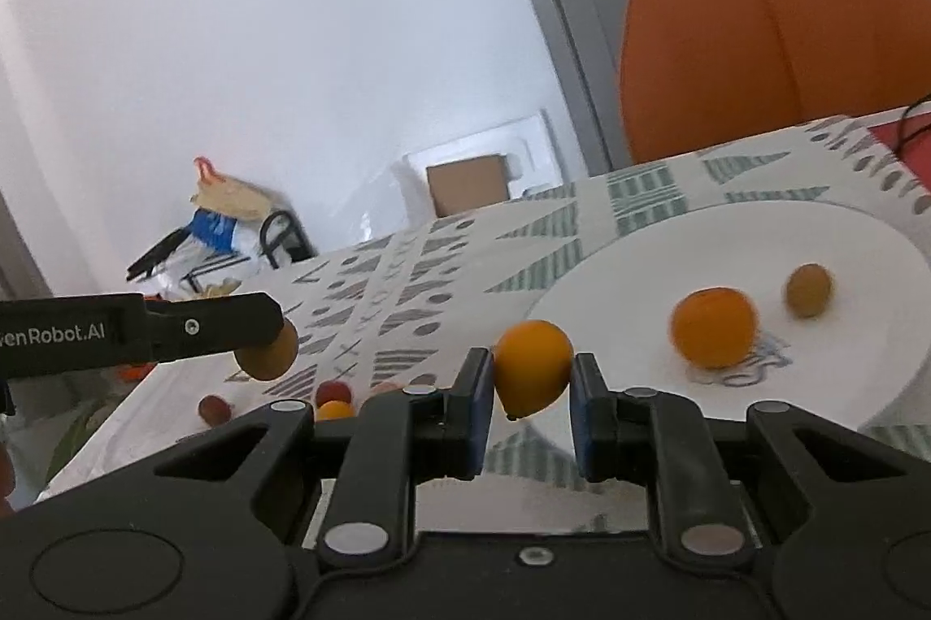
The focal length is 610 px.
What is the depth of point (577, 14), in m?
1.645
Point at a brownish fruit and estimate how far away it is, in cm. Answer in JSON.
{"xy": [810, 289], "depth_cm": 28.2}
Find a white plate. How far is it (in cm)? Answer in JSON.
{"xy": [841, 366], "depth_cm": 24.5}
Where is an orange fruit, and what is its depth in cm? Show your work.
Location: (715, 322)
Opposite edges: (709, 289), (718, 368)
Apparent span = √((718 - 709)² + (368 - 289)²) = 80 px
True span ≈ 3.8 cm
Depth = focal length × true span / apparent span = 610 × 3.8 / 80 = 29.0 cm
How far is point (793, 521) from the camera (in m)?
0.064
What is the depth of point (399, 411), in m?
0.088
